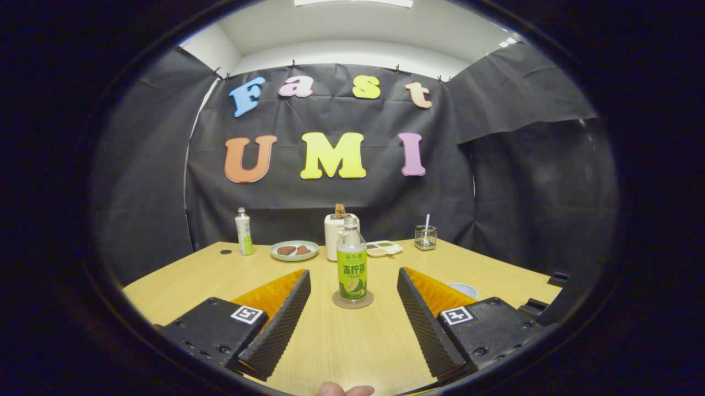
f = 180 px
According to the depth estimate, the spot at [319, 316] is 26 centimetres from the camera.
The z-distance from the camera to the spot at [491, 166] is 82 centimetres.
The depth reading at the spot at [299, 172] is 83 centimetres.
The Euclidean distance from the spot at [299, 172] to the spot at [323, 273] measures 57 centimetres.
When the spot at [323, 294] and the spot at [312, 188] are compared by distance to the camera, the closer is the spot at [323, 294].
